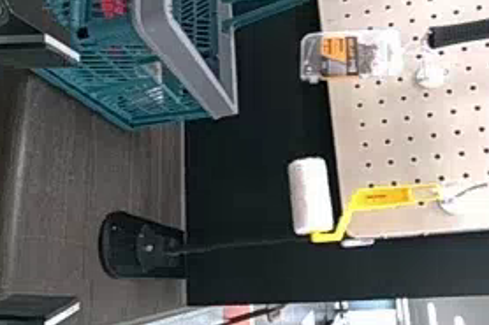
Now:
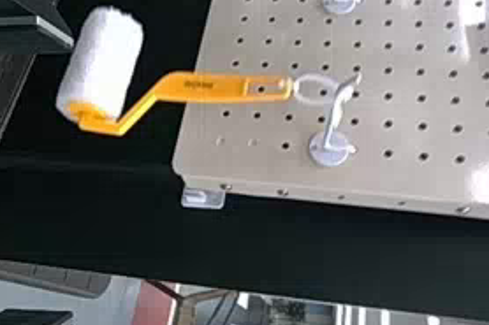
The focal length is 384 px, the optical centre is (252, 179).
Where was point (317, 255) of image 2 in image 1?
[450, 265]
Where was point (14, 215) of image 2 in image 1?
[220, 272]
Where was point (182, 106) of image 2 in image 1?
hidden
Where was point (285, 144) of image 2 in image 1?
[420, 202]
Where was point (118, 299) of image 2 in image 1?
hidden
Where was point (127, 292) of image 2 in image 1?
hidden
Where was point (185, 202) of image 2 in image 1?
[346, 245]
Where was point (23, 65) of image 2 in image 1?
[180, 157]
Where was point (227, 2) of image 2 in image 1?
[342, 93]
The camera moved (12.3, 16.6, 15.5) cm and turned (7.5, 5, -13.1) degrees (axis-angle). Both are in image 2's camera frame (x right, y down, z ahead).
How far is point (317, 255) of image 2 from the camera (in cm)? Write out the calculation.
Match in image 1: (450, 265)
Lens distortion: small
Corrected for the turn = (450, 265) rotated by (-7.5, -5, 13.1) degrees = (387, 355)
Disparity in y = 355 - 255 = 100 px
Pixels from centre = 355 - 179 = 176 px
Depth = (focal length * move down - pixels from centre * move ahead) / disparity = (384 * 16.6 - 176 * 15.5) / 100 = (6374.4 - 2728) / 100 = 3646.4 / 100 = 36.5 cm
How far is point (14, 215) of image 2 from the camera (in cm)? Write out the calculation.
Match in image 1: (220, 272)
Lens distortion: small
Corrected for the turn = (220, 272) rotated by (-7.5, -5, 13.1) degrees = (157, 314)
Disparity in x = 157 - 14 = 143 px
Pixels from centre = 157 - 252 = -95 px
Depth = (focal length * move right - pixels from centre * move ahead) / disparity = (384 * 12.3 - (-95) * 15.5) / 143 = (4723.2 - (-1472.5)) / 143 = 6195.7 / 143 = 43.3 cm
